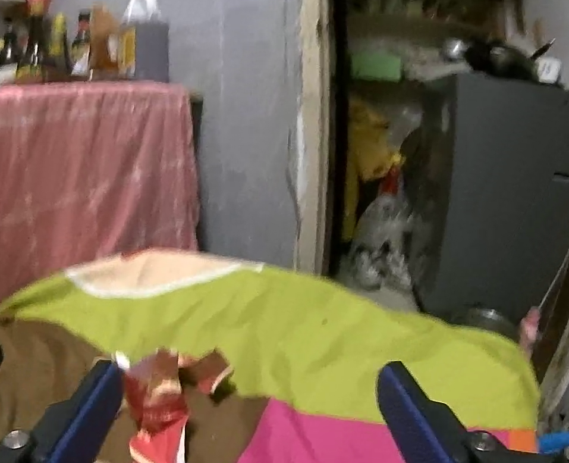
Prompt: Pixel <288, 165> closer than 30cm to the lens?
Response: No

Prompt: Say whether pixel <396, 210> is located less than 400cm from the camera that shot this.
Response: Yes

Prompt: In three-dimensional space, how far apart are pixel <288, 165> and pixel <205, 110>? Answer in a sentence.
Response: The straight-line distance between pixel <288, 165> and pixel <205, 110> is 21.1cm.

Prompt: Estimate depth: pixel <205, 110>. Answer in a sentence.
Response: The estimated depth of pixel <205, 110> from the camera is 73.1cm.

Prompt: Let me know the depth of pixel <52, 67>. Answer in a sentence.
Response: In this image, the depth of pixel <52, 67> is roughly 62.5cm.

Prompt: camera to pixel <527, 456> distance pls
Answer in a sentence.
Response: Relative to the camera, pixel <527, 456> sits at a depth of 5.9cm.

